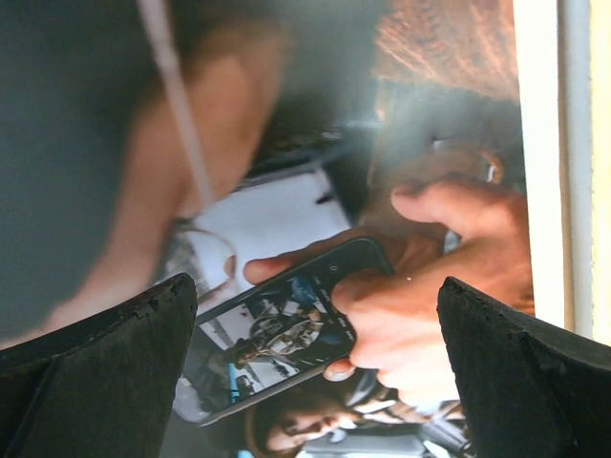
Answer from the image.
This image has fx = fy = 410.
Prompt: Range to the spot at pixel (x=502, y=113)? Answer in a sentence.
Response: The range from the camera to the spot at pixel (x=502, y=113) is 16.9 cm.

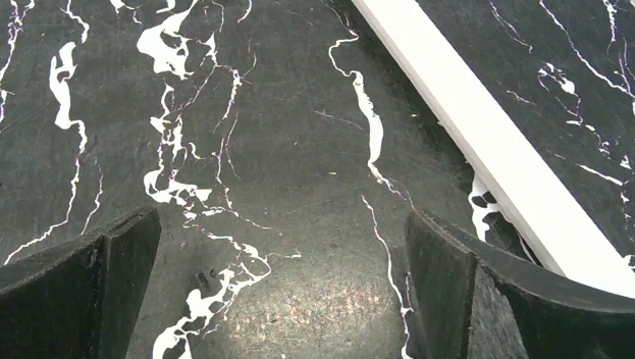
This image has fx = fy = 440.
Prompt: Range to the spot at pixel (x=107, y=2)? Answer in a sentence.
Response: The range from the camera to the spot at pixel (x=107, y=2) is 23.3 cm.

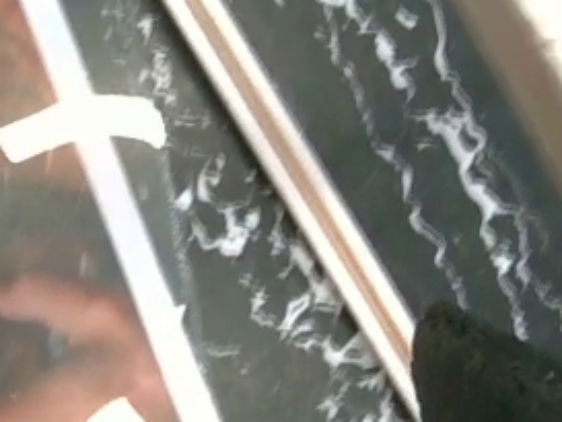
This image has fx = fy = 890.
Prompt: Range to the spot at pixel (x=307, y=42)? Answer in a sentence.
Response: The range from the camera to the spot at pixel (x=307, y=42) is 43.5 cm.

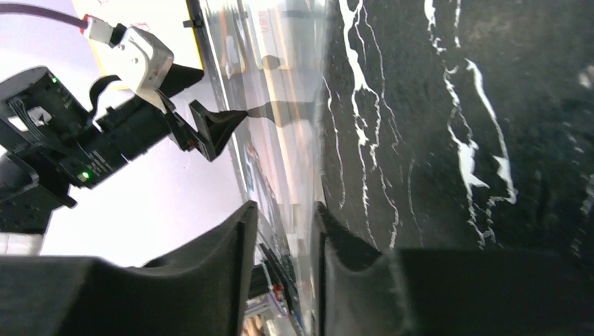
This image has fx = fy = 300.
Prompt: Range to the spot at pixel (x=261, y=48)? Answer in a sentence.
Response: The range from the camera to the spot at pixel (x=261, y=48) is 28.2 cm.

